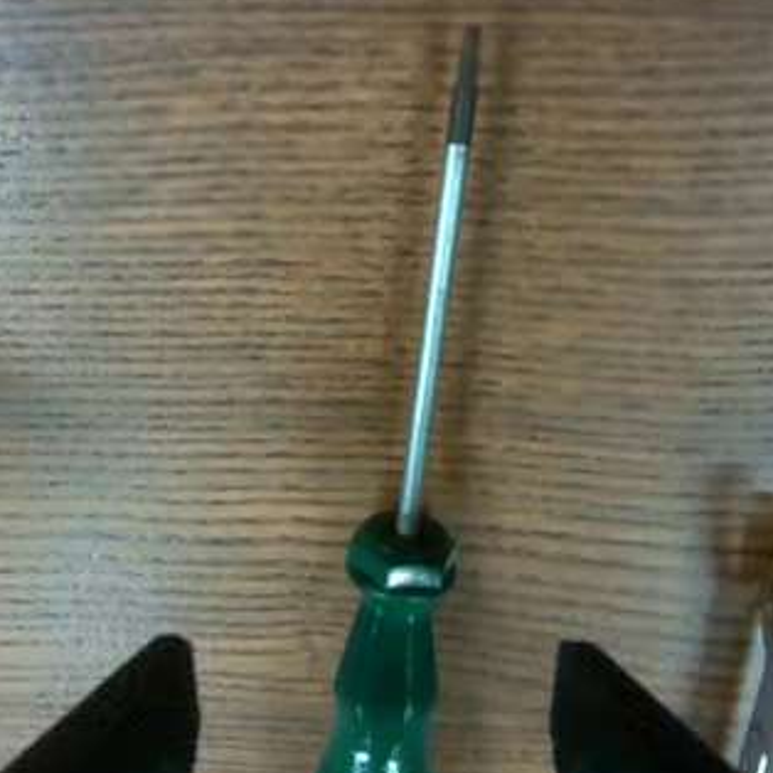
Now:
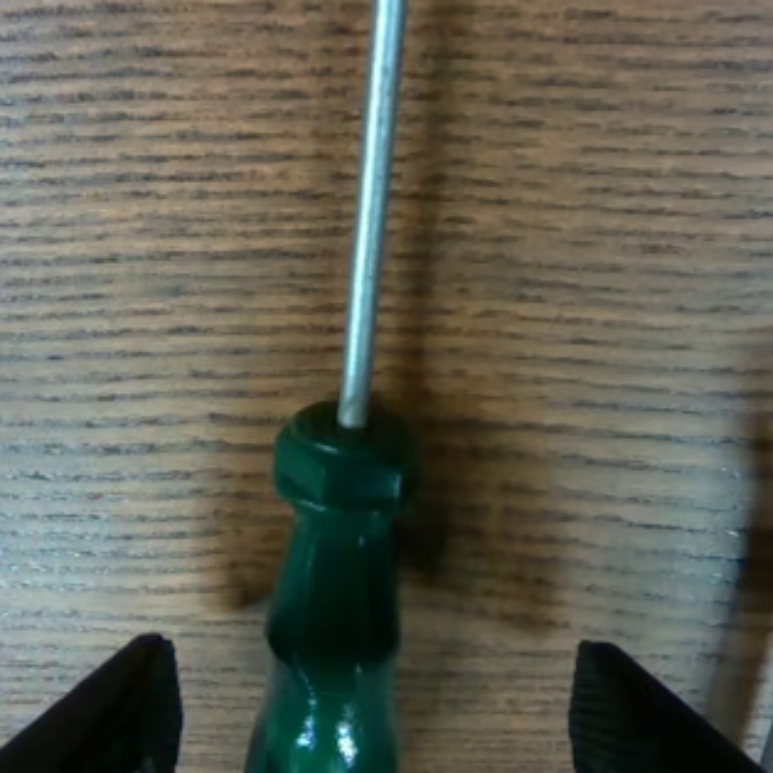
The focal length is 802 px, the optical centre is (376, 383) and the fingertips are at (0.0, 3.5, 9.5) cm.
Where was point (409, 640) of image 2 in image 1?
[444, 698]
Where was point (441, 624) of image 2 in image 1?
[469, 684]
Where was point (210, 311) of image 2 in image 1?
[300, 441]
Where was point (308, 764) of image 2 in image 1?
out of view
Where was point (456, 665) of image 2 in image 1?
[478, 719]
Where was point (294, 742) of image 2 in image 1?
out of view
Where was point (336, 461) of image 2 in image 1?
[392, 558]
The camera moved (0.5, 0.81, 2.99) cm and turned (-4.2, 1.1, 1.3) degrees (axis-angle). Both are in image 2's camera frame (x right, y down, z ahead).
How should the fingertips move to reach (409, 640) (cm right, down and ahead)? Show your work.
Same point in image 1: (444, 698)
Lens distortion: small
With the camera's turn undone = (444, 698) rotated by (4.2, -1.1, -1.3) degrees = (433, 630)
Disparity in x = 433 - 409 = 24 px
Pixels from centre = 433 - 376 = 57 px
Depth = (focal length · move right - pixels from centre · move ahead) / disparity = (802 · 0.5 - 57 · 2.99) / 24 = (401 - 170.43) / 24 = 230.57 / 24 = 9.6 cm
Right of the camera = (x - centre x) · depth / focal length = (409 - 376) · 9.6 / 802 = 0.4 cm
Down from the camera = (y - centre y) · depth / focal length = (640 - 383) · 9.6 / 802 = 3.1 cm
Offset = (right, down, depth) - fingertips = (0.4, 3.1, 9.6) - (0.0, 3.5, 9.5) = (0.4, -0.4, 0.1) cm
Between the fingers? yes
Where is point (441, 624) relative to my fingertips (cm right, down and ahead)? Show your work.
Same point in image 1: (469, 684)
Lens distortion: small
With the camera's turn undone = (469, 684) rotated by (4.2, -1.1, -1.3) degrees = (457, 616)
Disparity in x = 457 - 441 = 16 px
Pixels from centre = 457 - 376 = 81 px
Depth = (focal length · move right - pixels from centre · move ahead) / disparity = (802 · 0.5 - 81 · 2.99) / 16 = (401 - 242.19) / 16 = 158.81 / 16 = 9.9 cm
Right of the camera = (x - centre x) · depth / focal length = (441 - 376) · 9.9 / 802 = 0.8 cm
Down from the camera = (y - centre y) · depth / focal length = (624 - 383) · 9.9 / 802 = 3.0 cm
Offset = (right, down, depth) - fingertips = (0.8, 3.0, 9.9) - (0.0, 3.5, 9.5) = (0.8, -0.5, 0.4) cm
Between the fingers? maybe
